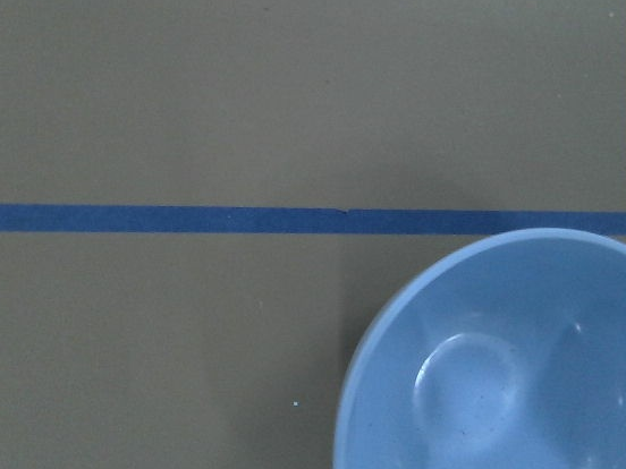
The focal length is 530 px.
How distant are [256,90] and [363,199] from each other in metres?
0.058

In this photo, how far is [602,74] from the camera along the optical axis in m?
0.219

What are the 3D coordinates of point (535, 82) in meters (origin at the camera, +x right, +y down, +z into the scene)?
(0.092, -0.063, 0.214)

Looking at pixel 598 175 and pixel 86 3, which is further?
pixel 598 175

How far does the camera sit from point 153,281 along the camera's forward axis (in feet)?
0.636

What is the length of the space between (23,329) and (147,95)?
3.71 inches

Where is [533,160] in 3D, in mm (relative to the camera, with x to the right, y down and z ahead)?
(91, -31, 214)

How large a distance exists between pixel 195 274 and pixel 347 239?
59 mm

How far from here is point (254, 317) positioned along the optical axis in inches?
7.83

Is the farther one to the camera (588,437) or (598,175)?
(598,175)

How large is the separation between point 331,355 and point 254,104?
0.328 ft

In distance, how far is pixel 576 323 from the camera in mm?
191

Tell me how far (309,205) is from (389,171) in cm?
3.5

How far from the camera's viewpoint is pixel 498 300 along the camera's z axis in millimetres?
190

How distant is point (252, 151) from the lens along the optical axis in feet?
0.650

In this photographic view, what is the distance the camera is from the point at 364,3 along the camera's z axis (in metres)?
0.204

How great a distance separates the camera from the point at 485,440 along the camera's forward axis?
0.201m

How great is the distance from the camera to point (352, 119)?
0.667 ft

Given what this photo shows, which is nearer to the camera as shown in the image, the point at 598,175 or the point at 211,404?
the point at 211,404

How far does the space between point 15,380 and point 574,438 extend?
0.675ft

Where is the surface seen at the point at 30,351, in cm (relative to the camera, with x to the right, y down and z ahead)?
(-10.0, 4.1, 18.9)
